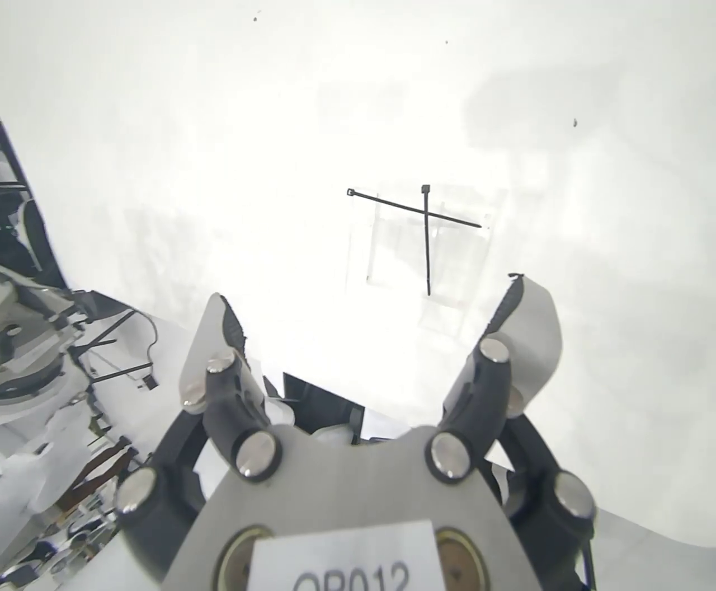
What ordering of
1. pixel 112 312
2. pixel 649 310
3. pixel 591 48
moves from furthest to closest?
pixel 112 312 → pixel 649 310 → pixel 591 48

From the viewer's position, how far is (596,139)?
0.146m

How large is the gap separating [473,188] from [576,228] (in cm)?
6.9

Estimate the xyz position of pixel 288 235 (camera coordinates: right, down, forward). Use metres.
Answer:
(-0.075, -0.049, 0.257)

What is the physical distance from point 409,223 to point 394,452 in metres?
0.174

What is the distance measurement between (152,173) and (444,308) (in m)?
0.377

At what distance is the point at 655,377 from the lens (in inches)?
6.85

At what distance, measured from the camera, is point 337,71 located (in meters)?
0.187

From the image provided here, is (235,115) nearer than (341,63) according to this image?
No

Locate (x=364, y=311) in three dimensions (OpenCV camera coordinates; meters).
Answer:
(0.004, 0.028, 0.250)

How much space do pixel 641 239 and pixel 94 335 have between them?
3389 mm

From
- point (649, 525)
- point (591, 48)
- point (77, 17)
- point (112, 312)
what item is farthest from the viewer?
point (112, 312)

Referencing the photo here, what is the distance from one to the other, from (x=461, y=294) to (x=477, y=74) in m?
0.148

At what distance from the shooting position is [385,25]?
165mm

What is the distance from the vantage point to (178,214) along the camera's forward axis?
31.5cm

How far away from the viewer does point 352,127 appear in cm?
19.7

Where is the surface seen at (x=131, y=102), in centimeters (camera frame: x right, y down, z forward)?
(-26.1, -20.4, 27.9)

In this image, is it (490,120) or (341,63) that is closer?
(490,120)

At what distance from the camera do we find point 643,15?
0.403 ft

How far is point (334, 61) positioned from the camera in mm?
185

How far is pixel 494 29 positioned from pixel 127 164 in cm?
41.9

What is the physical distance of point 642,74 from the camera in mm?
131

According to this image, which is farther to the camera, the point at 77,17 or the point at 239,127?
the point at 77,17
